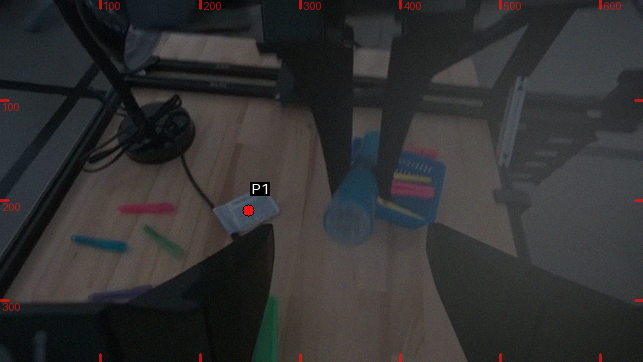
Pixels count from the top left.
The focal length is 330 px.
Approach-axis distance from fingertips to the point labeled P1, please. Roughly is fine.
About 371mm.
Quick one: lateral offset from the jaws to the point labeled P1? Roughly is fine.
For the point labeled P1: 131mm to the left.
